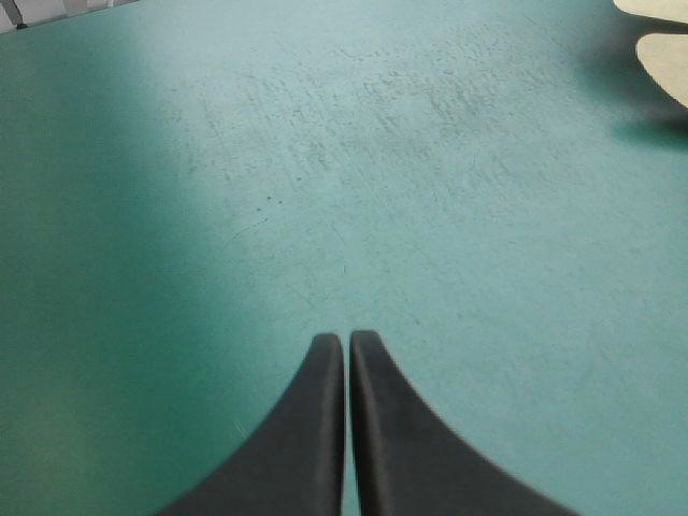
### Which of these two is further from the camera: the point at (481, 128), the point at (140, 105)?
The point at (140, 105)

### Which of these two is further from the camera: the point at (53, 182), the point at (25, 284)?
The point at (53, 182)

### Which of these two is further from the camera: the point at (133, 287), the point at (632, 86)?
The point at (632, 86)

